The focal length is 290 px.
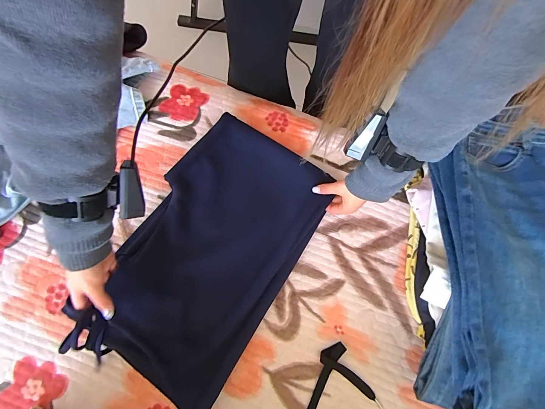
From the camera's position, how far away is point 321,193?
0.519 meters

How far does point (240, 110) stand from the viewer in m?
0.602

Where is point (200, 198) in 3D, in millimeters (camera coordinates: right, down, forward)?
(-132, -9, 513)

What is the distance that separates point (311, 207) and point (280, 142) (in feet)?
0.520

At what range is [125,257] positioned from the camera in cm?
46.1

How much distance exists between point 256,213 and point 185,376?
0.283m

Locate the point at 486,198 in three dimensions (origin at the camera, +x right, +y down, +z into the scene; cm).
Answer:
(32.6, -0.8, 45.2)

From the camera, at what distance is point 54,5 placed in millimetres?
184

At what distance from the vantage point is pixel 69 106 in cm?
23.7

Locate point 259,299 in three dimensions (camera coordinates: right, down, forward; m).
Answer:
(-0.023, 0.160, 0.472)

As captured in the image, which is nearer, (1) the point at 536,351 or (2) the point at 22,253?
(1) the point at 536,351

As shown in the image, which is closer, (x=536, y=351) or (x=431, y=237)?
(x=536, y=351)

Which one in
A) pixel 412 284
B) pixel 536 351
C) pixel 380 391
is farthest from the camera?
pixel 412 284

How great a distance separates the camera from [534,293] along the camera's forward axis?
0.401m

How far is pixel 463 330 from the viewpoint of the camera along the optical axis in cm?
37.6

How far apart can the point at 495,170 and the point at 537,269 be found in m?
0.165

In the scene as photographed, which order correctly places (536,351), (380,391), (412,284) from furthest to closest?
1. (412,284)
2. (380,391)
3. (536,351)

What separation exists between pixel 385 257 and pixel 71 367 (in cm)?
56.1

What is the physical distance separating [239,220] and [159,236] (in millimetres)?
140

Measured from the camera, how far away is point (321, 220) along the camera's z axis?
1.779ft

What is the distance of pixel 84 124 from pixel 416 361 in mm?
568

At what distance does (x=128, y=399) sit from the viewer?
1.404ft
